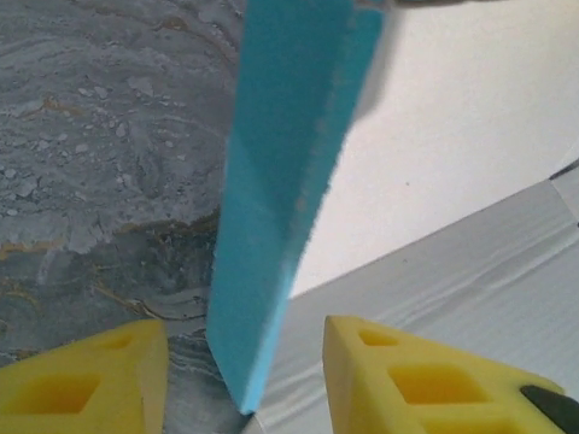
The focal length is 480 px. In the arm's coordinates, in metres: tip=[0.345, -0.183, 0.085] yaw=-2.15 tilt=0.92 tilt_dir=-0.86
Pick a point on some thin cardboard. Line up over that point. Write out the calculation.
Thin cardboard: pixel (513, 285)
Spot straight below the gripper: (171, 356)
Offset right in the image: about 0.149 m
Offset up in the image: about 0.031 m
Image right, in the arm's axes = (cos(yaw), sin(yaw)) = (cos(-2.15), sin(-2.15)) = (-0.547, -0.837)
Image up, in the arm's axes = (-sin(yaw), cos(yaw)) = (0.837, -0.547)
Move = offset right * image right + offset up * image up = 0.149 * (-0.547, -0.837) + 0.031 * (0.837, -0.547) = (-0.056, -0.142) m
New position = tip + move = (0.345, -0.183) + (-0.056, -0.142) = (0.289, -0.325) m
Length of the move = sqrt((-0.056)^2 + (-0.142)^2) = 0.153 m
Lined up before the move (within 0.02 m)? 0.153 >= 0.02, so no
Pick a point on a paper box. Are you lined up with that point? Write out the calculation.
Paper box: pixel (376, 23)
Spot straight below the gripper: (171, 356)
Offset right in the image: about 0.000 m
Offset up in the image: about 0.036 m
Image right, in the arm's axes = (cos(yaw), sin(yaw)) = (cos(-2.15), sin(-2.15)) = (-0.547, -0.837)
Image up, in the arm's axes = (-sin(yaw), cos(yaw)) = (0.837, -0.547)
Move = offset right * image right + offset up * image up = 0.000 * (-0.547, -0.837) + 0.036 * (0.837, -0.547) = (0.030, -0.020) m
New position = tip + move = (0.345, -0.183) + (0.030, -0.020) = (0.375, -0.203) m
Length of the move = sqrt(0.030^2 + (-0.020)^2) = 0.036 m
Lined up (within 0.02 m)? 0.036 >= 0.02, so no
